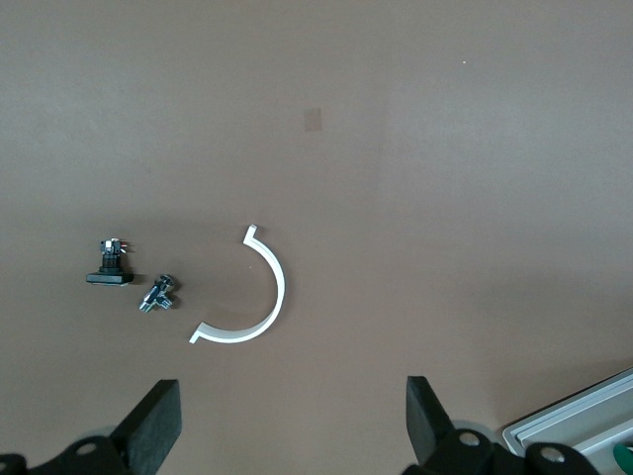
Q1. Checking: how far is the screw @ column 550, row 454 from my camera right now? Give it in cm.
A1. It's about 9.4 centimetres away.

Q2. is the screw @ column 550, row 454 left of the jaws
A2. No.

